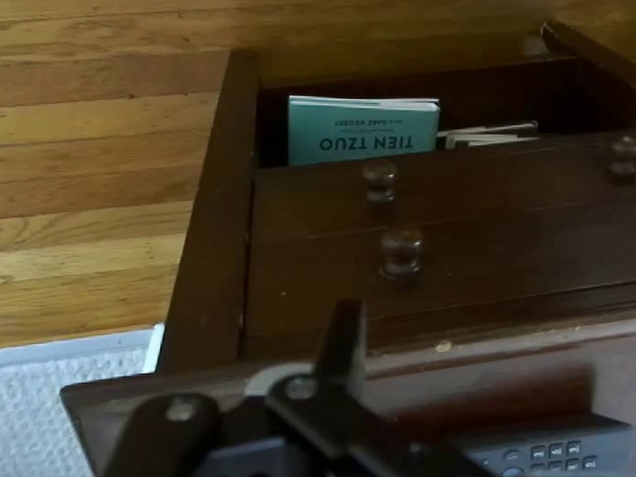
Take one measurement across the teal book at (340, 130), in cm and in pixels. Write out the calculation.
Physical size ≈ 16.3 cm
Endpoints: (287, 130), (437, 130)
Size in the image = 437 - 287 = 150 px
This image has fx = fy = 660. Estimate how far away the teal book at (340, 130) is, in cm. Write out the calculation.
Distance = focal length × physical size / size in the image = 660 × 16.3 / 150 = 71.7 cm
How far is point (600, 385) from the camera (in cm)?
36.5
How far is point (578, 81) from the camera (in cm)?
79.4
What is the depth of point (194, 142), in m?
0.93
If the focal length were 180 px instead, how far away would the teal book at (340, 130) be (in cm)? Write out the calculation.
Distance = focal length × physical size / size in the image = 180 × 16.3 / 150 = 19.6 cm
